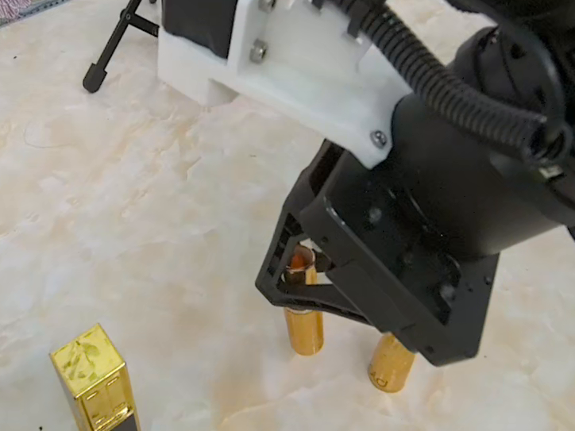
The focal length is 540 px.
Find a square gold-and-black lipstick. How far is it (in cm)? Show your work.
Position in the image: (98, 399)
Endpoints: (72, 410), (131, 387)
Span in pixels = sqrt((131 - 72)^2 + (410 - 387)^2) = 63 px
Real span ≈ 2.5 cm
Distance from the camera = focal length * real span / span in pixels = 540 * 2.5 / 63 = 21.4 cm
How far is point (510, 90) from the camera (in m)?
0.12
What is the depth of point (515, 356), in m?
0.30
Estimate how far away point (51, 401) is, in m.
0.28
